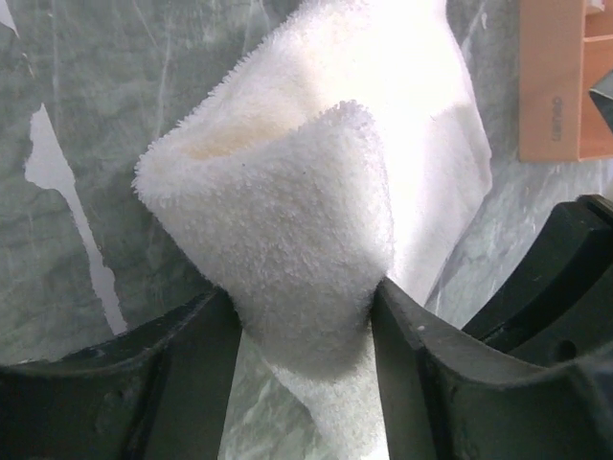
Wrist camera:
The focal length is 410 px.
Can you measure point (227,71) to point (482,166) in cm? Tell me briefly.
It comes to 19.0cm.

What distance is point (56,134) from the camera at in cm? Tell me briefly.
Maybe 11.3cm.

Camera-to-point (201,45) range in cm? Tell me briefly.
13.7cm, roughly.

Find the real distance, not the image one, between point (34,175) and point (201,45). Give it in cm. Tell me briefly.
~6.5cm

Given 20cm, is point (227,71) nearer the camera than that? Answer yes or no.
yes

